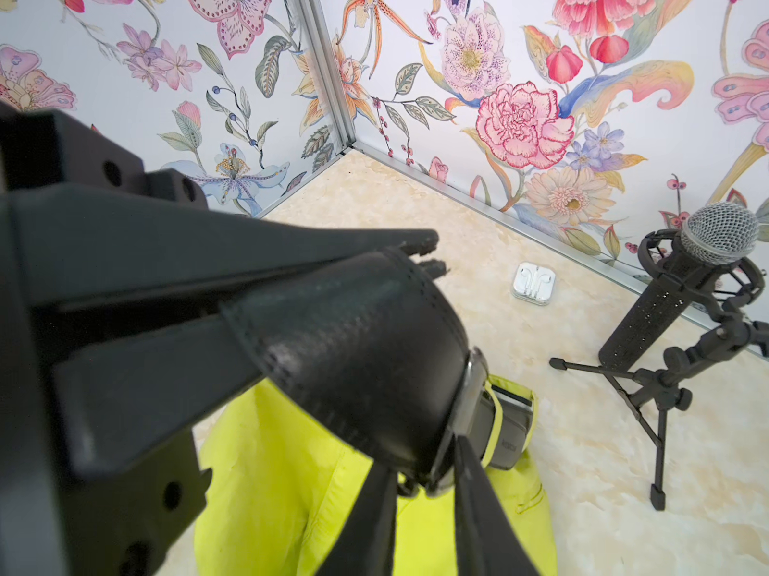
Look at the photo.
Input: Panning which way, left or right, would be sensible if you want the microphone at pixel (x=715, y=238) centred in the shot?
Output: right
Input: Which way should a virtual pan shift the view, left or right, so that the microphone drifts toward the centre?
Output: right
